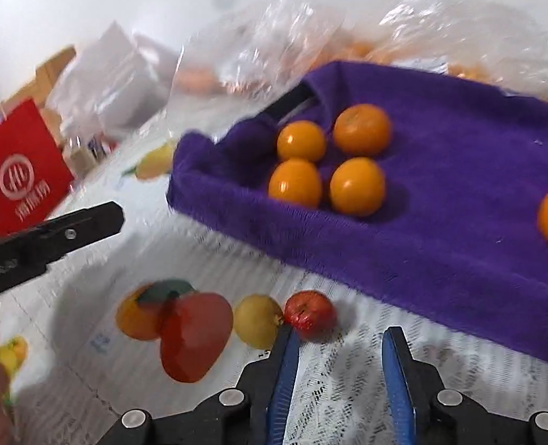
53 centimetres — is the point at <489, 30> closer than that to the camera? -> yes
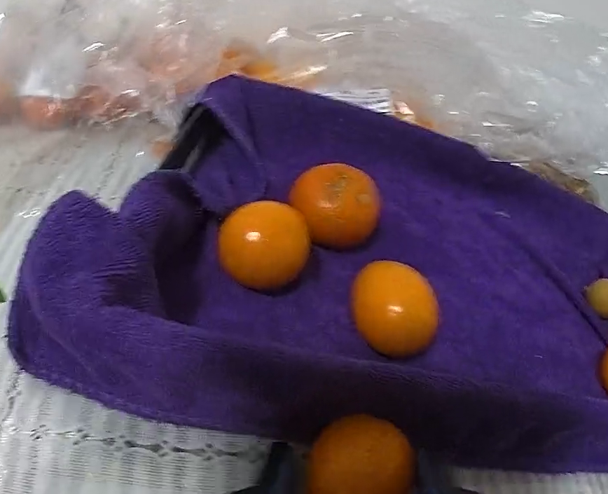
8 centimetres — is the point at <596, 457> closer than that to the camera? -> no
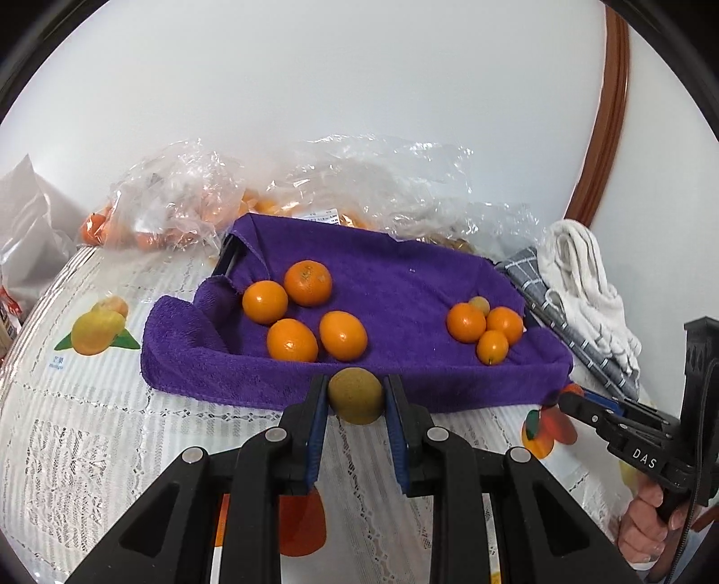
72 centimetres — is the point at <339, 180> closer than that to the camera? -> yes
